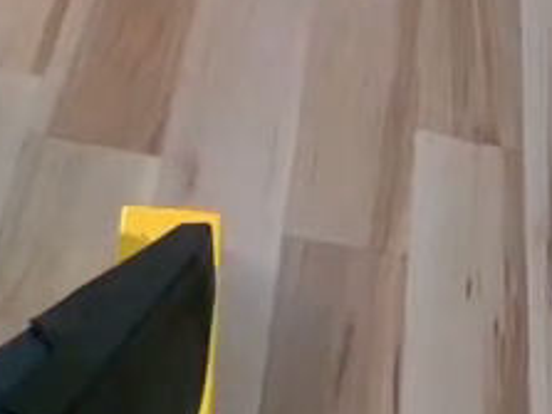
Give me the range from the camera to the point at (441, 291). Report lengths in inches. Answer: 10.6 inches
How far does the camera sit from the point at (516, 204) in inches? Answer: 11.3 inches
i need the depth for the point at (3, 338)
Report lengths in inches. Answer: 9.4 inches
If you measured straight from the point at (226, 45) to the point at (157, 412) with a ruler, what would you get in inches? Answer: 8.7 inches
